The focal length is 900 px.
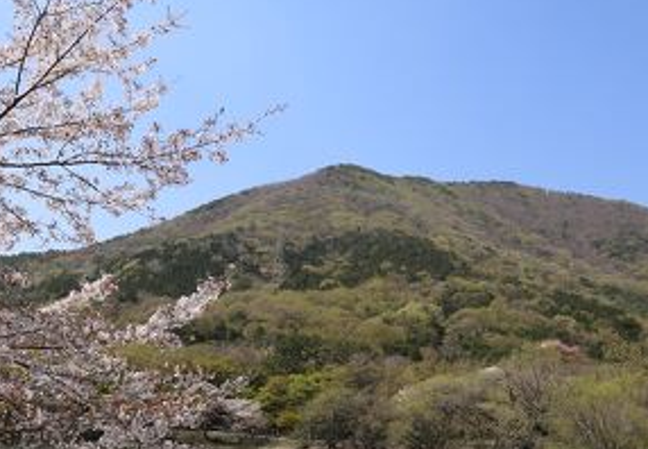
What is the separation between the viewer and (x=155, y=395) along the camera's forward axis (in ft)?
16.2

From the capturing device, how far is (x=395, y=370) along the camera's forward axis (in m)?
69.9

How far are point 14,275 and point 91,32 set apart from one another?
1.45 metres

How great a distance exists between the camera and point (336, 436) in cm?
5907

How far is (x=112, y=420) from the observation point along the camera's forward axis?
4825mm

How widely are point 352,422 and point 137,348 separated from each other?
5414 centimetres

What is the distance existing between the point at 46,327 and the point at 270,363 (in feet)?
232

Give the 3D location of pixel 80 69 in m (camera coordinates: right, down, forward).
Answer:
(-1.32, -0.84, 4.95)

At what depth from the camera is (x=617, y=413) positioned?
36.1 m

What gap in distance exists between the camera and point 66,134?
16.0ft

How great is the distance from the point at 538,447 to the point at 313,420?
15969mm

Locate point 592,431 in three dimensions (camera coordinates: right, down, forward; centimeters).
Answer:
(1098, 851, 3662)

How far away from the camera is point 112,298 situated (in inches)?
231

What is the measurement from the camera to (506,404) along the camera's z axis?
174ft

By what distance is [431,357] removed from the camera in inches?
3071

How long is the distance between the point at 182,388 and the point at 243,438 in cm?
5988

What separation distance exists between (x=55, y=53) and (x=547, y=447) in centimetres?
3792

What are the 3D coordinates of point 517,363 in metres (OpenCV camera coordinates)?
(11.30, 8.19, 52.48)
